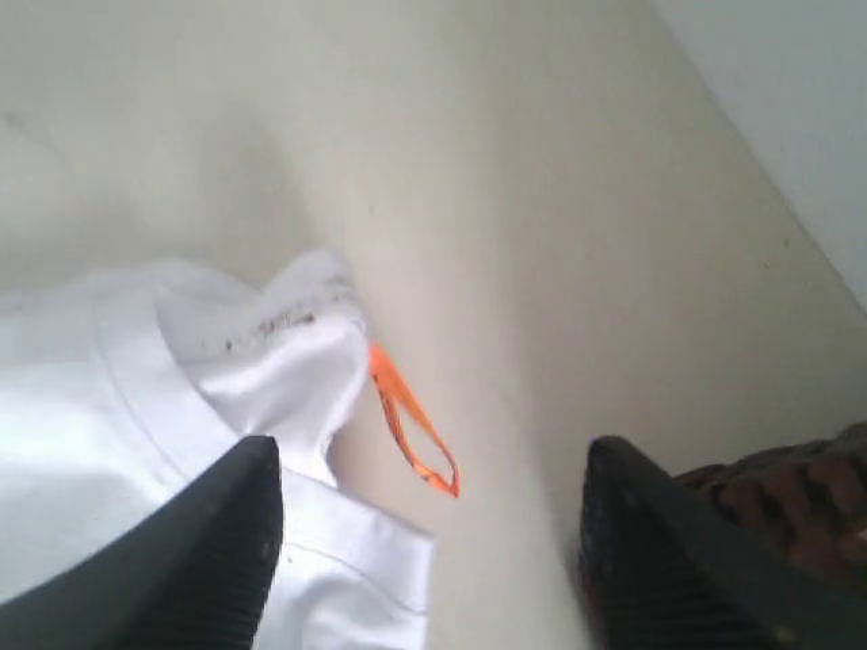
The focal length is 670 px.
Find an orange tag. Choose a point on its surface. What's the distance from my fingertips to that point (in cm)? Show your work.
Where the fingertips would meet: at (428, 476), depth ≈ 12.0 cm
Orange tag: at (393, 389), depth ≈ 23.9 cm
Forward = object depth - fingertip depth = 23.9 - 12.0 = 11.9 cm
Right of the fingertips ≈ -1.3 cm
Down from the fingertips ≈ 0.1 cm
Distance = sqrt(forward^2 + right^2 + down^2) = sqrt(11.9^2 + (-1.3)^2 + 0.1^2) = 12.0 cm
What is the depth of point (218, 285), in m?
0.233
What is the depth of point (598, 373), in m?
0.269
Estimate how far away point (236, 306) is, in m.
0.224
